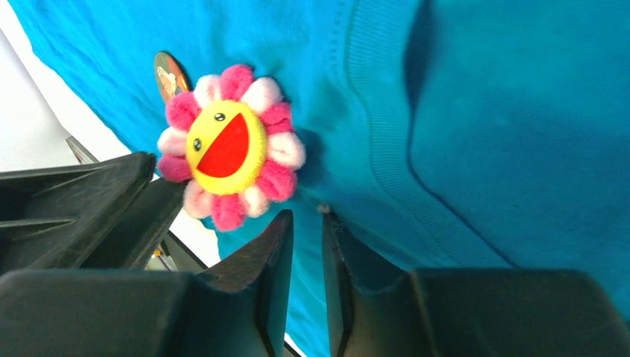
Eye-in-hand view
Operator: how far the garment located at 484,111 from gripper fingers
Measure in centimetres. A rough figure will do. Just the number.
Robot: 9
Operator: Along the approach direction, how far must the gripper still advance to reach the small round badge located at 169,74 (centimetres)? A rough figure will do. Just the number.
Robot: 9
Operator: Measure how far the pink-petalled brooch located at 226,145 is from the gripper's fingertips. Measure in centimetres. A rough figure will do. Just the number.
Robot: 5
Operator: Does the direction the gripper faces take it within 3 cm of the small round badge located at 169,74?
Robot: no
